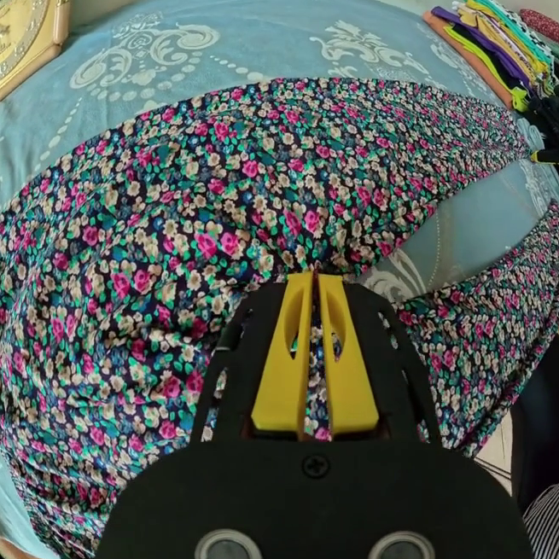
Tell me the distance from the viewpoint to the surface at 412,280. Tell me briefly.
10.0 inches or so.
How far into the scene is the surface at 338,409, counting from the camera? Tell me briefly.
2.5 inches, roughly.
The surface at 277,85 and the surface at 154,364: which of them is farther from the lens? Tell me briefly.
That would be the surface at 277,85.
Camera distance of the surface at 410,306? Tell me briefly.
Its depth is about 9.5 inches.
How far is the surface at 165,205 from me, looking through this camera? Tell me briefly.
The camera is 8.5 inches from the surface at 165,205.
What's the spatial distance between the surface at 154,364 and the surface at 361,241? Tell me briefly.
Estimated: 9.0 inches.
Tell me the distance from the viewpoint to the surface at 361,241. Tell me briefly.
Close to 9.4 inches.
